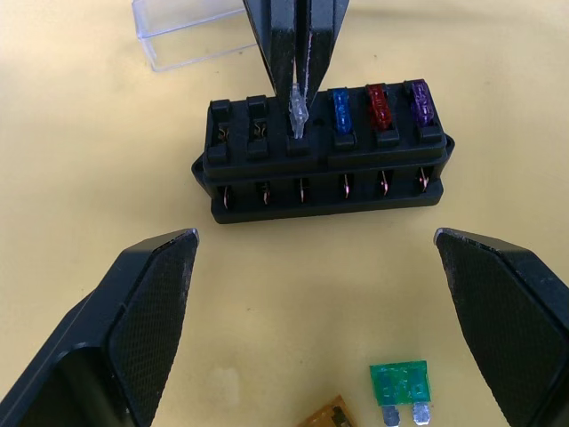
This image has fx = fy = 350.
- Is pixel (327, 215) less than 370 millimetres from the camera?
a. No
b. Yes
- b. Yes
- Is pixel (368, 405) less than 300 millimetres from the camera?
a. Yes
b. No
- a. Yes
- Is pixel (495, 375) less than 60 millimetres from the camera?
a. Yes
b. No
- b. No
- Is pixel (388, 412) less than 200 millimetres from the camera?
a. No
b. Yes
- b. Yes
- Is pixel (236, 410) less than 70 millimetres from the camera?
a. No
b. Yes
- a. No
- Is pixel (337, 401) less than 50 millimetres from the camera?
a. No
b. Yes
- a. No
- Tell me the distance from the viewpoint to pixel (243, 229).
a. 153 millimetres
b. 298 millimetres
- a. 153 millimetres
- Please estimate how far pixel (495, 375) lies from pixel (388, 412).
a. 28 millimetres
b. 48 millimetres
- b. 48 millimetres
